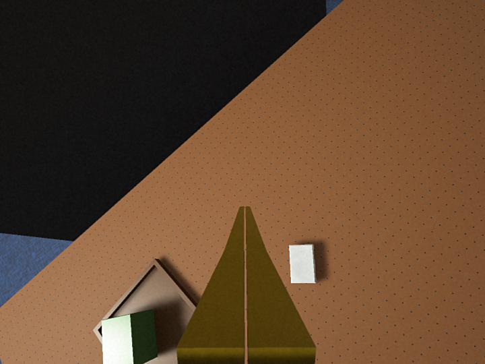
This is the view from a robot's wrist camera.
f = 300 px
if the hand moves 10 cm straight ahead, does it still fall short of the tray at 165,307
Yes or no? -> yes
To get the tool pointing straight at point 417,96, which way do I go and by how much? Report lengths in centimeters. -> right 25.2 cm; up 4.8 cm
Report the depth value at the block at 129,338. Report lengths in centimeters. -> 39.0 cm
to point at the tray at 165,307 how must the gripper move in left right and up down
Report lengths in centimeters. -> left 11.9 cm; down 25.5 cm
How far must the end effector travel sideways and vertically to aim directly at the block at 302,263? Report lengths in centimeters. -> right 7.8 cm; down 16.4 cm
